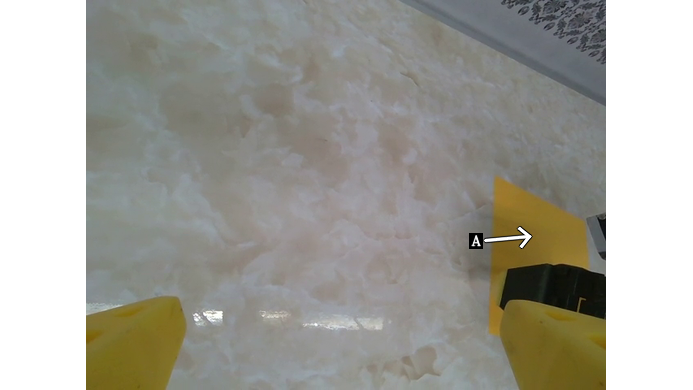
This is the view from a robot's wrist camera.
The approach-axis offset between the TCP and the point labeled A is 27.4 centimetres.
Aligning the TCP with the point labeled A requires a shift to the right.
